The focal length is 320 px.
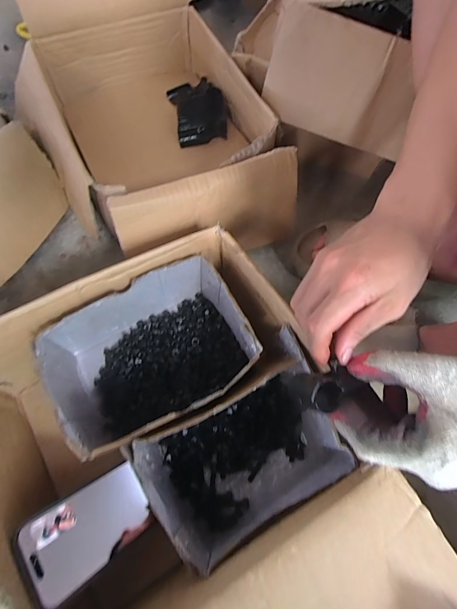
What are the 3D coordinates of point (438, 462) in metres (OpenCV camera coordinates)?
(0.140, 0.105, 0.216)

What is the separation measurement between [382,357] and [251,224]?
11.35 inches

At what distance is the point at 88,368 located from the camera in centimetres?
41.9

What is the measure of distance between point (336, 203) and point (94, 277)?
434mm

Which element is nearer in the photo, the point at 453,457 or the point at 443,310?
the point at 453,457

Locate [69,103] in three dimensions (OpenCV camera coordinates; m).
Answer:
(-0.290, -0.365, 0.590)

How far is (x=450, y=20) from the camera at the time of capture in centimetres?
26.0

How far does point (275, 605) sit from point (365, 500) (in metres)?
0.10

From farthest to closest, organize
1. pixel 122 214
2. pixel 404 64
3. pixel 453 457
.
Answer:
pixel 404 64
pixel 122 214
pixel 453 457

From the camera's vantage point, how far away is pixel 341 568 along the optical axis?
0.25 metres

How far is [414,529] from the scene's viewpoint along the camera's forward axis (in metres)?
0.26

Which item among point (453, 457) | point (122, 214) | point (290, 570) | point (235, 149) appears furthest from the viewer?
point (235, 149)

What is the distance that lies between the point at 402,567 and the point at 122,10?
2.629 ft

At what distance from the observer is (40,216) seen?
494 mm

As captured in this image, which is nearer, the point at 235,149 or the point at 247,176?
the point at 247,176

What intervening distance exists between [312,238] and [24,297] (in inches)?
17.28

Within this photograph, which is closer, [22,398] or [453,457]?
[453,457]

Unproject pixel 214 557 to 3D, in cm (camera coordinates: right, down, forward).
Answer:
(-1.2, 22.0, 28.2)

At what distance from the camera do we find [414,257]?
0.24 meters

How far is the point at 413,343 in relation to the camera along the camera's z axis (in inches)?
15.10

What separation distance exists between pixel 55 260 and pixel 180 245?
9.82 inches

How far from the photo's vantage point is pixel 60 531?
0.943ft

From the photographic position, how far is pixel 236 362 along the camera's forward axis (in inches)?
15.60
